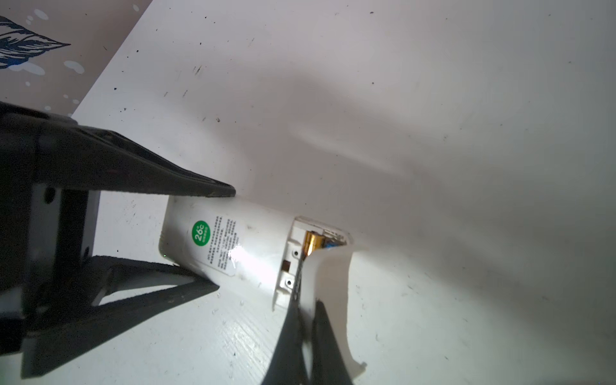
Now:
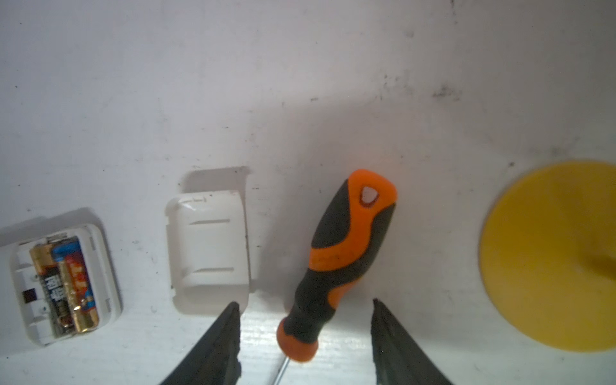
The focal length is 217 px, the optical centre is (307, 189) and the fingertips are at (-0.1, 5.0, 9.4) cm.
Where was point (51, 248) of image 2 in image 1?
[322, 240]
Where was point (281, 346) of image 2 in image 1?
out of view
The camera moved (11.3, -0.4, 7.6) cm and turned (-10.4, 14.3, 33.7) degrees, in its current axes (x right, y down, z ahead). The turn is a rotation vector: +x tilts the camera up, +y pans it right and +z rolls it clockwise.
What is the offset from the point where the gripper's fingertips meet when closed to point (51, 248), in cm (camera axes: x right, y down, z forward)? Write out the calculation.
Match in image 1: (322, 240)
Lens distortion: small
Corrected for the turn = (322, 240) rotated by (10.4, -14.3, -33.7) degrees = (285, 201)
Parallax in x = 285 - 51 = 234 px
Pixels from centre = 285 - 307 = -22 px
Depth = (focal length · move right - pixels from centre · move ahead) / parallax = (217 · 11.3 - (-22) · 7.6) / 234 = (2452.1 - (-167.2)) / 234 = 2619.3 / 234 = 11.2 cm
Right of the camera ≈ -13.3 cm
Down from the camera ≈ 2.9 cm
Offset = (right, down, depth) - fingertips = (-13.3, 2.9, 11.2) - (-0.1, 5.0, 9.4) = (-13.2, -2.1, 1.8) cm
If I closed now, would that point be between the fingertips? no
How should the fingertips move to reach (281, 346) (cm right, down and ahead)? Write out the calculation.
Match in image 1: out of view, so can't triangulate
Depth by eye ≈ 8.9 cm
Right of the camera ≈ -1.0 cm
Down from the camera ≈ 6.1 cm
Offset = (right, down, depth) - fingertips = (-1.0, 6.1, 8.9) - (-0.1, 5.0, 9.4) = (-0.9, 1.1, -0.5) cm
If I closed now, would that point be between the fingertips? yes
